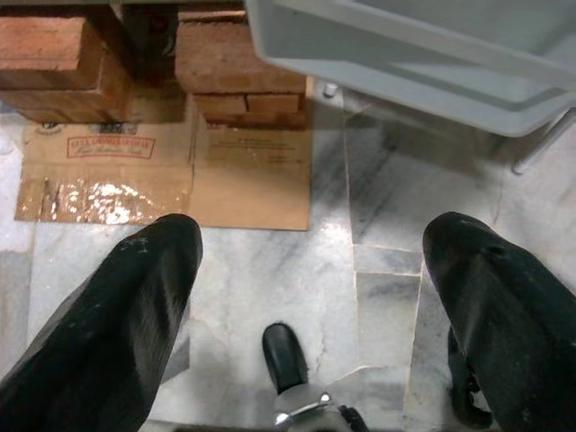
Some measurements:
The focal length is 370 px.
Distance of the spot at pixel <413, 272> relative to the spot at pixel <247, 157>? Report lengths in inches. The distance is about 15.3 inches.
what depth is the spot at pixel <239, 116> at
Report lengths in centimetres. The spot at pixel <239, 116> sits about 68.6 centimetres away.
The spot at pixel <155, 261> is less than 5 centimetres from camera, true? No.
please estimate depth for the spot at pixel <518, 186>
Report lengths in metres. I'd say 0.716 metres.
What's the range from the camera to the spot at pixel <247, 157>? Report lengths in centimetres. Estimated at 72.3 centimetres.
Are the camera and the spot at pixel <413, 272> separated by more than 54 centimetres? Yes.
